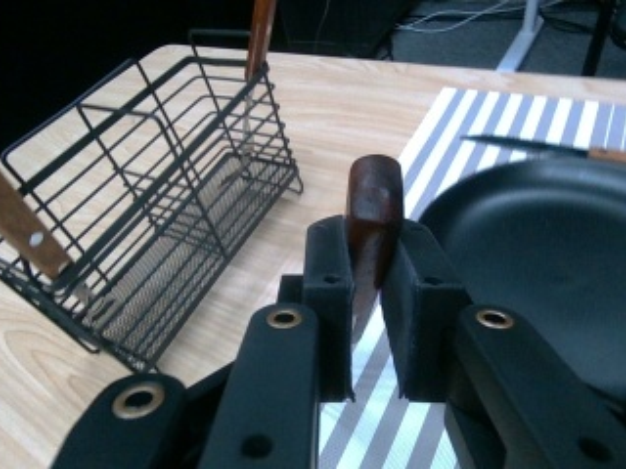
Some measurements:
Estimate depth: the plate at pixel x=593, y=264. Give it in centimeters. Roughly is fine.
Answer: 28
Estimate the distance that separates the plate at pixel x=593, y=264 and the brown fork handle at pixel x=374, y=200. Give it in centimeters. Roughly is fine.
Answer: 26
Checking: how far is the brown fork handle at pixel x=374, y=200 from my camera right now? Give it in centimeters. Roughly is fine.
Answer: 9
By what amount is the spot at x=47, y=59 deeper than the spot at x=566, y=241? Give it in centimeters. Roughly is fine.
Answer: 96
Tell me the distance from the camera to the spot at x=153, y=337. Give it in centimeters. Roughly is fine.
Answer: 32
